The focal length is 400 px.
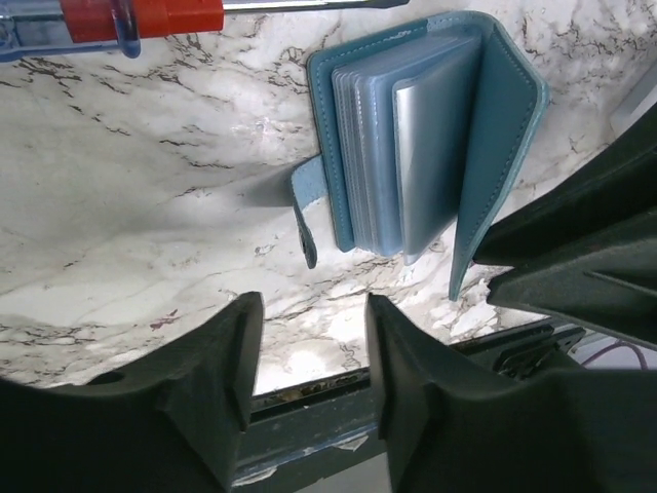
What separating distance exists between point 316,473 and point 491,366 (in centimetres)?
22.6

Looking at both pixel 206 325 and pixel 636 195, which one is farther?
pixel 636 195

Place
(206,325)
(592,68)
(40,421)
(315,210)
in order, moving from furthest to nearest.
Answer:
1. (592,68)
2. (315,210)
3. (206,325)
4. (40,421)

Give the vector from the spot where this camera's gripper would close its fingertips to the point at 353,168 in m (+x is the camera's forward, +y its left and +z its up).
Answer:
(0.027, -0.016, 0.055)

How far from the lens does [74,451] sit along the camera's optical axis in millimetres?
47

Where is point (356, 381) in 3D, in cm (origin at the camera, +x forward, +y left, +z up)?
(32.4, -2.0, -10.5)

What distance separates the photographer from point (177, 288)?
0.602 feet

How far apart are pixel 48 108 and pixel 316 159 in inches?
3.94

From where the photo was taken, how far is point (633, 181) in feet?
0.520

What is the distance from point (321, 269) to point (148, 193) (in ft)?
0.336

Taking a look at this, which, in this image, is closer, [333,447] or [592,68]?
[592,68]

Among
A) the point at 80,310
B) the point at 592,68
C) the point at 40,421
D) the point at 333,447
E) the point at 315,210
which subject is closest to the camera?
the point at 40,421

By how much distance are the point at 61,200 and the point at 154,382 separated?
10.3 centimetres

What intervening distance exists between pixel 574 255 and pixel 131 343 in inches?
7.53

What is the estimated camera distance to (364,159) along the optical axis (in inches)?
6.60

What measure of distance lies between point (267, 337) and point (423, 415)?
0.584ft

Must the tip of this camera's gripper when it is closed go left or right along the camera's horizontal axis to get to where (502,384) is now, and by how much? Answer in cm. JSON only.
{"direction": "right", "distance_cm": 3.6}

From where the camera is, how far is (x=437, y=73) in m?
0.154

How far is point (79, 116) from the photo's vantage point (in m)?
0.128

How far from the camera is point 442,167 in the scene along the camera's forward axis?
0.182 meters

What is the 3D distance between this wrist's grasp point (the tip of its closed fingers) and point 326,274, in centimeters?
8.2

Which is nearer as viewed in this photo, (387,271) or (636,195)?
(636,195)

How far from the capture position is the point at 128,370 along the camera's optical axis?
78 millimetres

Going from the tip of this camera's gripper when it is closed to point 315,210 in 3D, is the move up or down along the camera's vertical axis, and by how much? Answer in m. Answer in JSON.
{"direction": "up", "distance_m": 0.039}

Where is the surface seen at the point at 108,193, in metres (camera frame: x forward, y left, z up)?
(0.145, 0.081, 0.021)

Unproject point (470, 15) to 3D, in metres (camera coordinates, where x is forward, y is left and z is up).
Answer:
(0.171, -0.059, 0.101)

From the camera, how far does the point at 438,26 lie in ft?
0.562
